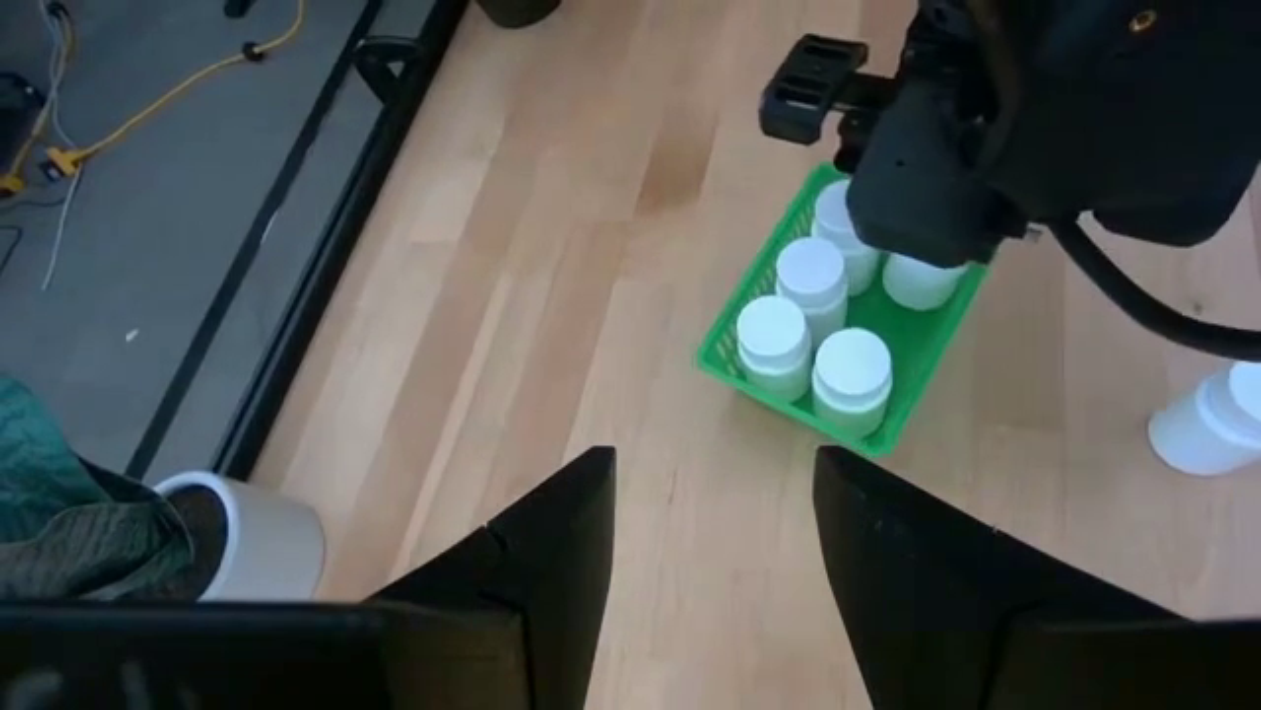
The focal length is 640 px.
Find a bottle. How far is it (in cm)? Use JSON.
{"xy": [773, 334], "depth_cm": 33.4}
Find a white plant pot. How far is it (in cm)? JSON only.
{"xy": [272, 545], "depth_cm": 38.7}
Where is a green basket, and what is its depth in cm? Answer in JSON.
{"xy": [917, 334], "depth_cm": 38.4}
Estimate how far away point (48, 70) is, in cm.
262.8
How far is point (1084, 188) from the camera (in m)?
0.177
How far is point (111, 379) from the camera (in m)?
1.825
